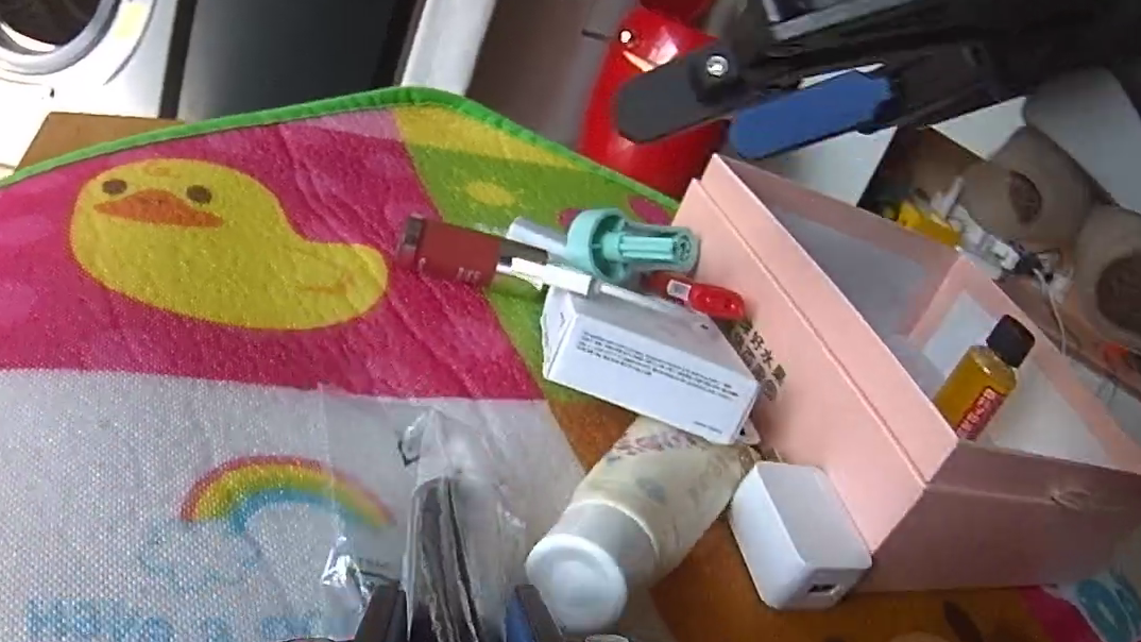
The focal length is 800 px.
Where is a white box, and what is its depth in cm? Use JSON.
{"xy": [669, 366], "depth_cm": 23.6}
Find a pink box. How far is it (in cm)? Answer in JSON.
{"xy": [1023, 501], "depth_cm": 22.0}
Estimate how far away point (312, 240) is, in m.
0.30
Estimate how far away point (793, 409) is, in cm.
26.6
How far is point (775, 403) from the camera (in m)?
0.28
